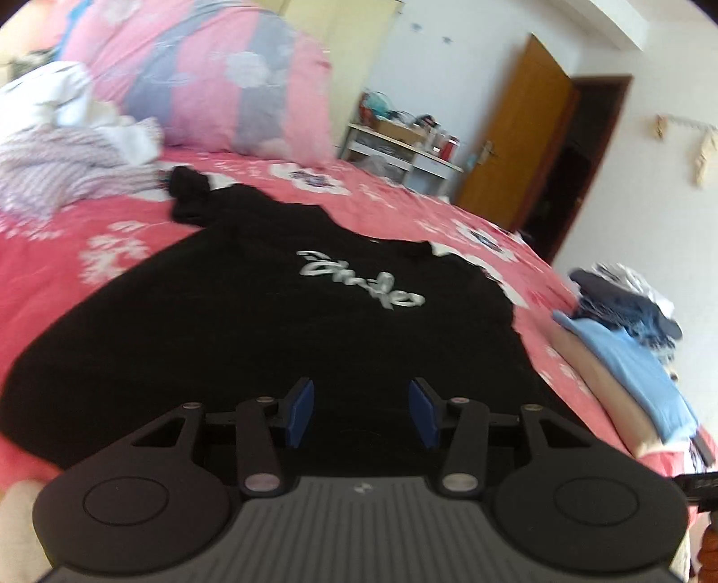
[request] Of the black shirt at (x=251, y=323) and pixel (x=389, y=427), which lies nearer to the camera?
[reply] Closer: pixel (x=389, y=427)
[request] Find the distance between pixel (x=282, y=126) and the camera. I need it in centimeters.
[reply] Around 79.6cm.
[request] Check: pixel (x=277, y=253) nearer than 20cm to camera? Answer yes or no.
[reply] No.
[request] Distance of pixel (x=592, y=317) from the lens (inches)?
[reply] It's roughly 23.7in from the lens.
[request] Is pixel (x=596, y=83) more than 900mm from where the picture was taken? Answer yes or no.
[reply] Yes.
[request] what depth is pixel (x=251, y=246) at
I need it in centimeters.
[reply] Maybe 37.8cm.
